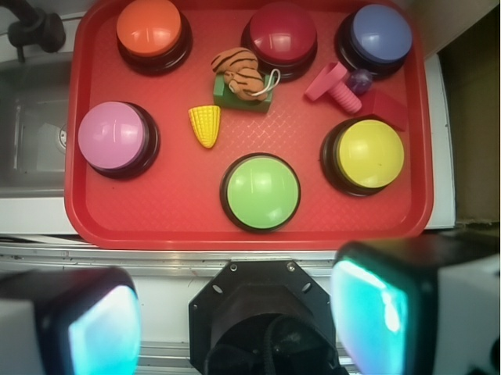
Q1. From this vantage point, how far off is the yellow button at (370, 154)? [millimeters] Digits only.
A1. 254

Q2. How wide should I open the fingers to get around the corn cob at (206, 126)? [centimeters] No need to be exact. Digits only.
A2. 3

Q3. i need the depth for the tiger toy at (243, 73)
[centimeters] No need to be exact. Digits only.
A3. 24

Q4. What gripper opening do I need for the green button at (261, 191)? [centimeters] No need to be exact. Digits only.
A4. 8

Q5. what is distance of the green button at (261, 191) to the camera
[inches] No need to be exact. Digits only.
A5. 10

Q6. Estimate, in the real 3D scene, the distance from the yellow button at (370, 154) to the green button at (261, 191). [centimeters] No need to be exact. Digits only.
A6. 12

